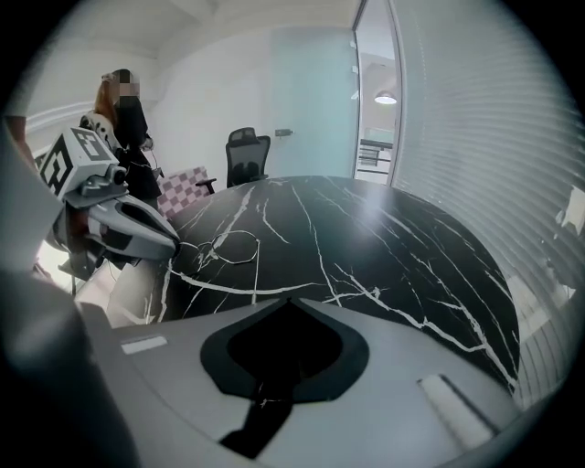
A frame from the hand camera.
Query: How far off is the office chair at pixel 249,153 from the table at pixel 384,238?
a. 69 centimeters b. 14 centimeters c. 32 centimeters d. 152 centimeters
Result: d. 152 centimeters
Query: Which is nearest the camera out of the spot at 364,289 and the table at pixel 384,238?
a. the spot at 364,289 b. the table at pixel 384,238
Result: a. the spot at 364,289
Query: how far apart the spot at 291,284 and the spot at 368,285
a. 2 centimeters b. 5 centimeters c. 9 centimeters
Result: c. 9 centimeters
